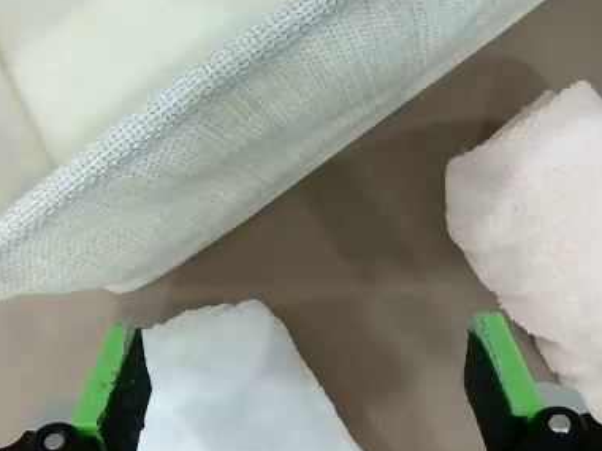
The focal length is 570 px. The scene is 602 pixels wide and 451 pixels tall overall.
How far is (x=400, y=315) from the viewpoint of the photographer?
23.8cm

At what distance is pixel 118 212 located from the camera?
14.5cm

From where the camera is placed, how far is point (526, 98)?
23.2 cm

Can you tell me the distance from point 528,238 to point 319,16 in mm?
106

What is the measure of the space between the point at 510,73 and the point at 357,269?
0.11 m

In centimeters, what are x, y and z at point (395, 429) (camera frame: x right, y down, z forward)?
(4.0, 8.9, 23.7)

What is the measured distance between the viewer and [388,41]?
148 mm

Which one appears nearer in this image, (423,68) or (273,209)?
(423,68)

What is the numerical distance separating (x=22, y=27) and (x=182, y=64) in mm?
96

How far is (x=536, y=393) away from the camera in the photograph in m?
0.10

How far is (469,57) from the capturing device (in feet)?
0.77

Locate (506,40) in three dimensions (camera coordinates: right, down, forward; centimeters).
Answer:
(9.1, -8.0, 23.3)

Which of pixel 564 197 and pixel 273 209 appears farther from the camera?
pixel 273 209

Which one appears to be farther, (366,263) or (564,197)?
(366,263)

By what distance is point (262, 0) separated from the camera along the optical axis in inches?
9.58

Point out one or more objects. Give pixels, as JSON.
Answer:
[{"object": "white towel", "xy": [240, 434]}]

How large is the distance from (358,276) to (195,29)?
13.2 centimetres

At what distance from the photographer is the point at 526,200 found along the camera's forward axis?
0.17 m
